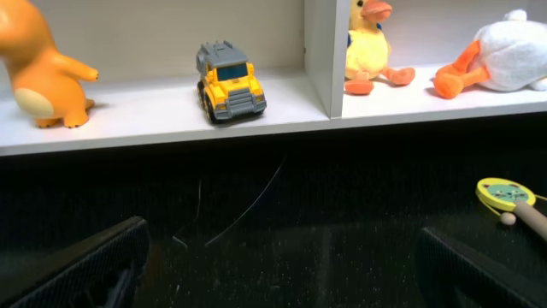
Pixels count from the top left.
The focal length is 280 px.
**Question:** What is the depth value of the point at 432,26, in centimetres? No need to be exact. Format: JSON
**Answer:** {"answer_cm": 39}

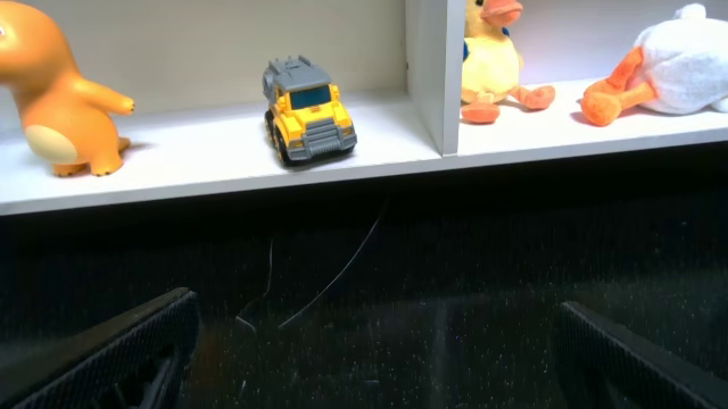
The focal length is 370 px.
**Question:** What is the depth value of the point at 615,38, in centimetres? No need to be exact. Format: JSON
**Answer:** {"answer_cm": 39}

